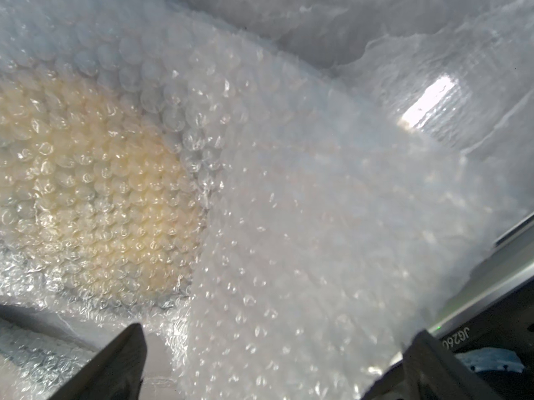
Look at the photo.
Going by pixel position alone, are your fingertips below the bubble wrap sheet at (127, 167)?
yes
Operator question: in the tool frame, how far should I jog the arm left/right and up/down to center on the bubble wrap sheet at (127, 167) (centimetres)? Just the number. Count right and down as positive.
-7.7, -2.9
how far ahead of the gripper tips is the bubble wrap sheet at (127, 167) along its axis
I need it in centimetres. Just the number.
6.9
